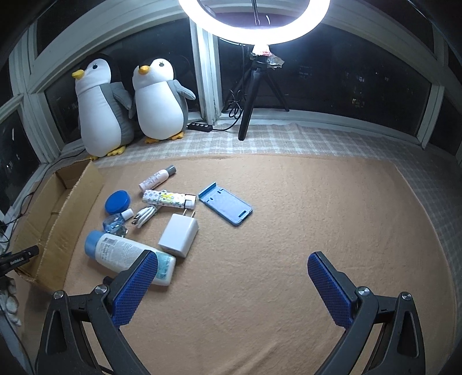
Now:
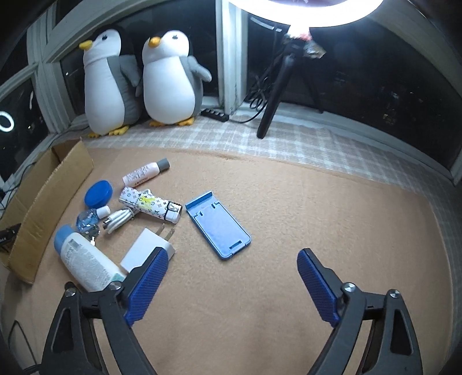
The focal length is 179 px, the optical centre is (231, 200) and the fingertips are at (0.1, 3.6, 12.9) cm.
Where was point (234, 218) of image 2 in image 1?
[236, 197]
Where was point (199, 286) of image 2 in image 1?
[223, 248]
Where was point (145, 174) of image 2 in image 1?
[158, 179]
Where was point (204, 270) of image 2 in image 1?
[224, 235]
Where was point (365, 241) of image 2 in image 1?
[338, 198]
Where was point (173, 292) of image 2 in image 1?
[204, 256]
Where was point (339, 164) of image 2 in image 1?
[308, 149]
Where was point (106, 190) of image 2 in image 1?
[126, 197]
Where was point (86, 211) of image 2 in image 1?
[109, 217]
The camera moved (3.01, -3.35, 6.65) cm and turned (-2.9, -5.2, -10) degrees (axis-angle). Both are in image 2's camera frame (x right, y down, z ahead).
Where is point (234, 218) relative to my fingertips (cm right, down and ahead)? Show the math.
Same point in image 1: (236, 197)
Lens distortion: small
Without the rotation = (236, 197) rotated by (2.9, 5.2, 10) degrees = (254, 190)
Shift in y = 190 - 218 = -28 px
Pixels from centre = 190 - 200 = -10 px
Depth = (focal length * move down - pixels from centre * move ahead) / shift = (179 * (-3.35) - (-10) * 6.65) / (-28) = (-599.65 - (-66.5)) / (-28) = -533.15 / (-28) = 19.0 cm
Right of the camera = (x - centre x) * depth / focal length = (234 - 231) * 19.0 / 179 = 0.3 cm
Down from the camera = (y - centre y) * depth / focal length = (218 - 200) * 19.0 / 179 = 1.9 cm
Offset = (right, down, depth) - fingertips = (0.3, 1.9, 19.0) - (0.1, 3.6, 12.9) = (0.2, -1.7, 6.1) cm
Between the fingers? no
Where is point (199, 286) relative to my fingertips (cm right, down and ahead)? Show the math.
Same point in image 1: (223, 248)
Lens distortion: too large to triangulate
Depth ~ 14.9 cm
Right of the camera ~ -3.0 cm
Down from the camera ~ 8.0 cm
Offset = (right, down, depth) - fingertips = (-3.0, 8.0, 14.9) - (0.1, 3.6, 12.9) = (-3.1, 4.4, 2.0) cm
Between the fingers? no
